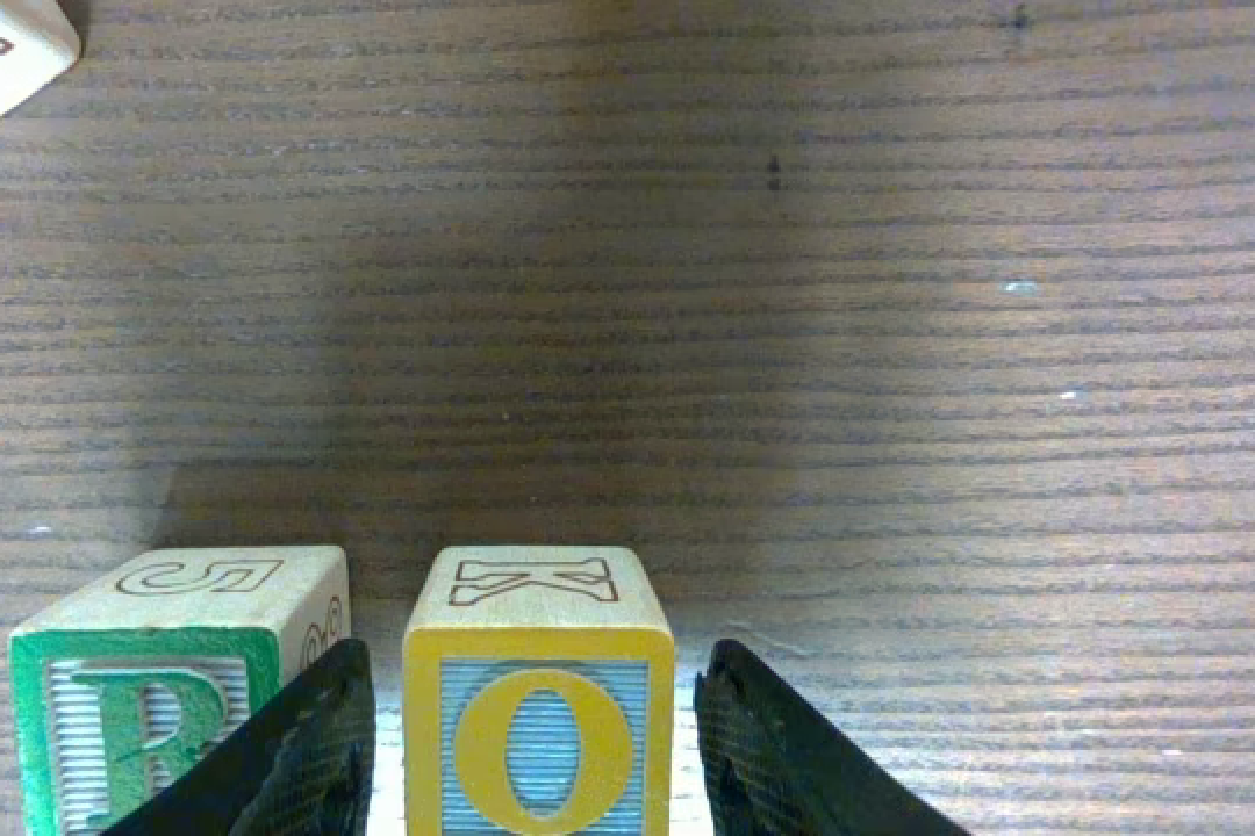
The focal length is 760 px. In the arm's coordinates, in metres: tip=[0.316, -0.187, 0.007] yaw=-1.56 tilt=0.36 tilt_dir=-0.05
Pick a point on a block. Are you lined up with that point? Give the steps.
Block: pixel (538, 653)
Going straight down, the gripper lands at: (523, 686)
Error right in the image ~ 0.001 m
Error up in the image ~ 0.010 m
Image right, in the arm's axes = (cos(yaw), sin(yaw)) = (cos(-1.56), sin(-1.56)) = (0.011, -1.000)
Image up, in the arm's axes = (-sin(yaw), cos(yaw)) = (1.000, 0.011)
Move = error right * image right + error up * image up = 0.001 * (0.011, -1.000) + 0.010 * (1.000, 0.011) = (0.010, -0.001) m
Goal = tip + move = (0.316, -0.187) + (0.010, -0.001) = (0.326, -0.188) m
Length of the move = sqrt(0.010**2 + (-0.001)**2) = 0.010 m
Lined up (within 0.02 m)? 0.010 < 0.02, so yes
